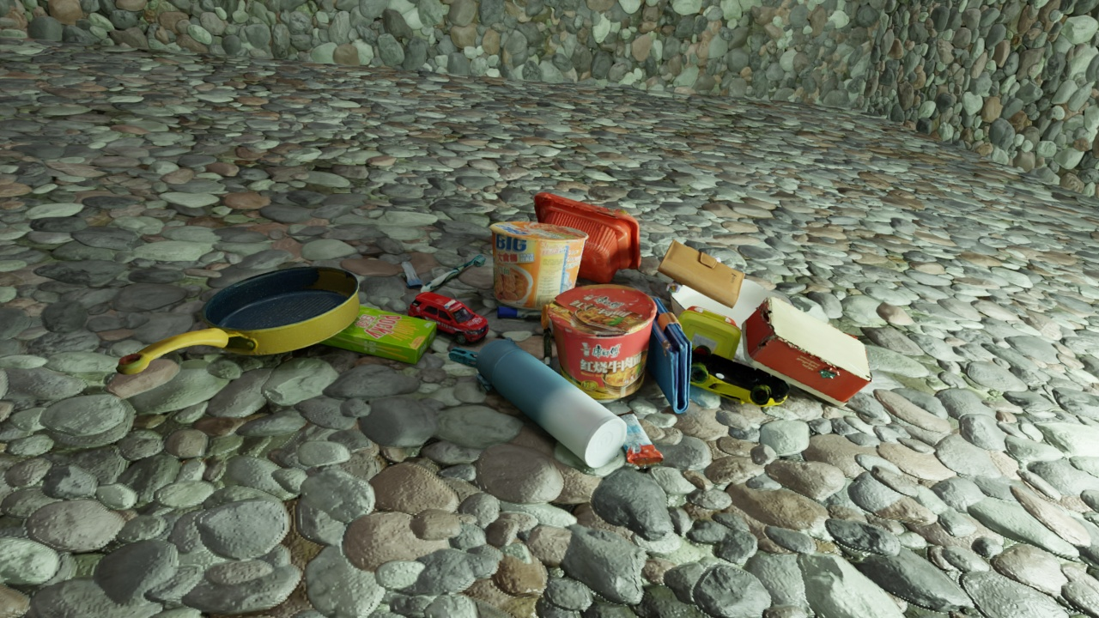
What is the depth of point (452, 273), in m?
1.27
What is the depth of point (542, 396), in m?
0.90
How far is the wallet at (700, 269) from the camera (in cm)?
124.8
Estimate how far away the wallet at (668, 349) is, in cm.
103.6
